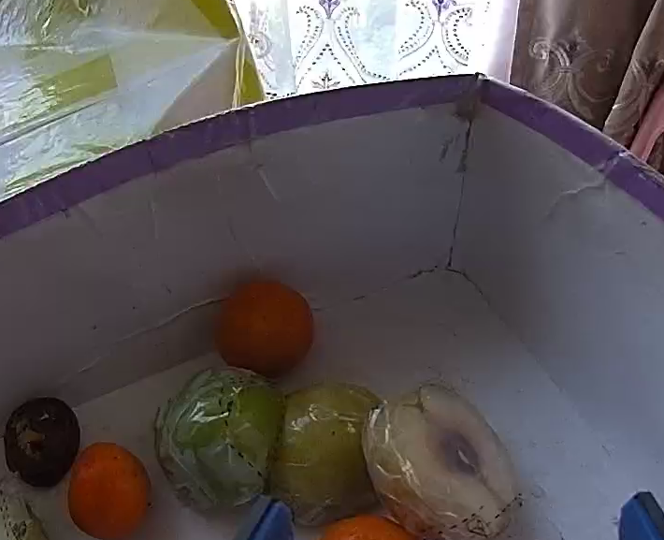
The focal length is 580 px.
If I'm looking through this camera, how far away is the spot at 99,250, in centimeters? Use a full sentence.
The spot at 99,250 lies at roughly 22.4 centimeters from the camera.

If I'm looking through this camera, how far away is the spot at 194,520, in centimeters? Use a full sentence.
The spot at 194,520 lies at roughly 21.5 centimeters from the camera.

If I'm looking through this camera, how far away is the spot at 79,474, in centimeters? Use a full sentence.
The spot at 79,474 lies at roughly 19.9 centimeters from the camera.

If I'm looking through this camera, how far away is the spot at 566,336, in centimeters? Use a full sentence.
The spot at 566,336 lies at roughly 23.7 centimeters from the camera.

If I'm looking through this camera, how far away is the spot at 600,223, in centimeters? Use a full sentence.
The spot at 600,223 lies at roughly 20.4 centimeters from the camera.

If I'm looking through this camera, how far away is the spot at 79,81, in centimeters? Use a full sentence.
The spot at 79,81 lies at roughly 27.4 centimeters from the camera.

